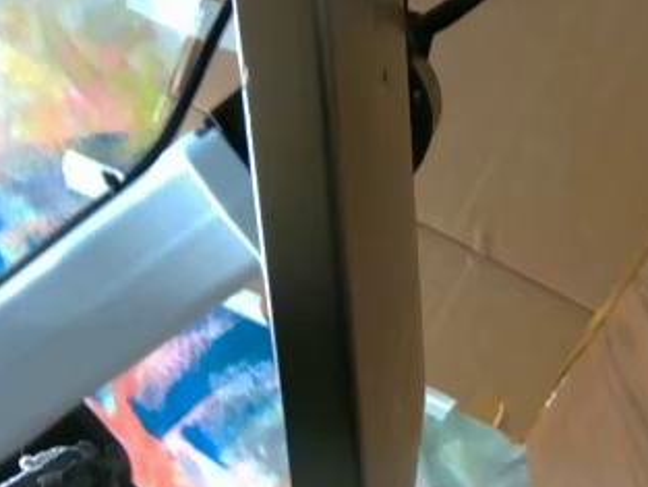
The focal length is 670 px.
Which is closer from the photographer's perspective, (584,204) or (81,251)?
(81,251)

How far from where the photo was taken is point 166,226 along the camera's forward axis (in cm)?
24.0

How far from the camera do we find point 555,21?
0.701 m

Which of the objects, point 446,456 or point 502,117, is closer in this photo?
point 502,117

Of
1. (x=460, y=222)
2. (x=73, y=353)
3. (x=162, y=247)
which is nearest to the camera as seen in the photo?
(x=162, y=247)

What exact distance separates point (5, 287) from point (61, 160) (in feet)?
2.346

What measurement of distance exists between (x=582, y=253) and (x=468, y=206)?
0.150 meters

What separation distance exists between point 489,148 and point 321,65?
2.416 ft

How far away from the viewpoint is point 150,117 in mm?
888

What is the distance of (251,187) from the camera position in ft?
0.750

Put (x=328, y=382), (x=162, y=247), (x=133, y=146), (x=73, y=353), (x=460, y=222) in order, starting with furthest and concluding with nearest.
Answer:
(x=133, y=146) > (x=460, y=222) > (x=73, y=353) > (x=162, y=247) > (x=328, y=382)

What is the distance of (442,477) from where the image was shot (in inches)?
36.76

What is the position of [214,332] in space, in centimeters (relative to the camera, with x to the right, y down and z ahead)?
(-14.6, 12.2, 95.8)

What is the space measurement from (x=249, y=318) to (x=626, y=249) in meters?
0.500

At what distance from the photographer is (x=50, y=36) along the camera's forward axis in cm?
88.6

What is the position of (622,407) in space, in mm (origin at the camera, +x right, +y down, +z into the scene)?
(295, 162, 632)

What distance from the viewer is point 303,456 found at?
0.071m

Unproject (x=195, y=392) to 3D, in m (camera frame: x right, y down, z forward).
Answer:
(-0.178, 0.212, 0.995)

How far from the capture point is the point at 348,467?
0.070m

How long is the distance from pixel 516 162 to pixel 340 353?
74.0 centimetres

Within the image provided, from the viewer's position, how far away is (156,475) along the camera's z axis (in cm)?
105.5

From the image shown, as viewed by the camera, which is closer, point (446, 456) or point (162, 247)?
point (162, 247)

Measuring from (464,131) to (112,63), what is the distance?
44.8 cm
